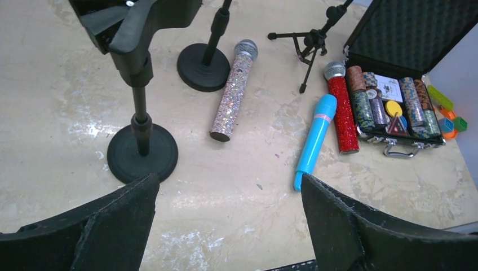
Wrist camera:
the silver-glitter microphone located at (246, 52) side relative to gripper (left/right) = right
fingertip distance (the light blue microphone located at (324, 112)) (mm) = 424
